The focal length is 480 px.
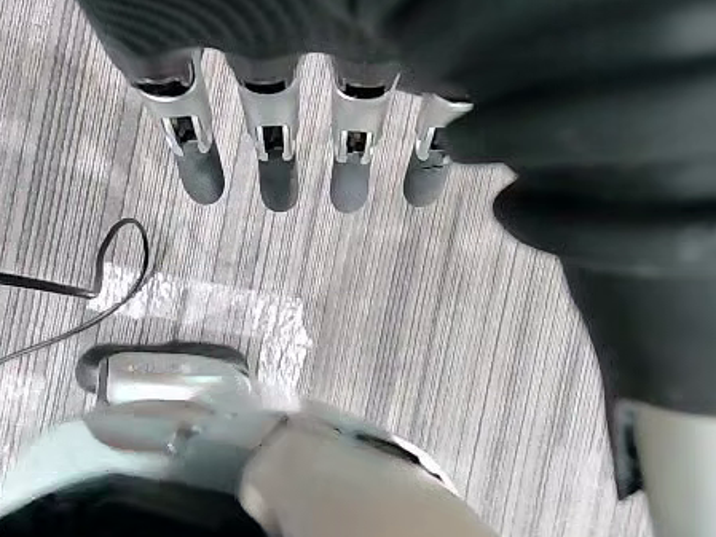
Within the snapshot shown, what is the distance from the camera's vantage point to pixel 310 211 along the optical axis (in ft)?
1.97

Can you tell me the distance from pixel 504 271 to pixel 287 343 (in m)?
0.31

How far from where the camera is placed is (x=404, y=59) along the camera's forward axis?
0.06 m

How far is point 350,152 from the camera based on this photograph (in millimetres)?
165

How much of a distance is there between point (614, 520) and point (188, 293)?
70.8cm

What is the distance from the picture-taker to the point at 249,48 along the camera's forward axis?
0.273 ft

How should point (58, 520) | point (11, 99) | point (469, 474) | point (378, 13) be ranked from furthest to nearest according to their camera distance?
point (469, 474)
point (11, 99)
point (58, 520)
point (378, 13)

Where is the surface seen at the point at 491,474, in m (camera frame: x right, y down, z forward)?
(0.187, 0.290, 0.678)

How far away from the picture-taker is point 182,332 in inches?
22.46

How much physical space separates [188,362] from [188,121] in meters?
0.49

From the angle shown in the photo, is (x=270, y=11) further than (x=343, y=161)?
No

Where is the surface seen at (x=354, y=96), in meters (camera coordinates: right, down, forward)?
(-0.001, -0.048, 0.136)

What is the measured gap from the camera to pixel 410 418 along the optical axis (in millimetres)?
642

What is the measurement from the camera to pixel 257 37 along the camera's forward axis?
0.08 meters

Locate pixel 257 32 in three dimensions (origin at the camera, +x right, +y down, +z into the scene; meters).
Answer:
(-0.016, -0.038, 0.078)

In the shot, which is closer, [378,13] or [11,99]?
[378,13]

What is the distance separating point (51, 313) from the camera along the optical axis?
0.54 meters

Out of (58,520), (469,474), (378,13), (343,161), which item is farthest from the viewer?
(469,474)

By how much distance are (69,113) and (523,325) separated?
632mm

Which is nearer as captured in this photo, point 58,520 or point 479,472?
point 58,520

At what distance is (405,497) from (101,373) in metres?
0.54

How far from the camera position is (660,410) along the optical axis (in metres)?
0.06

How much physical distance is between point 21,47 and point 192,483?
0.59 meters
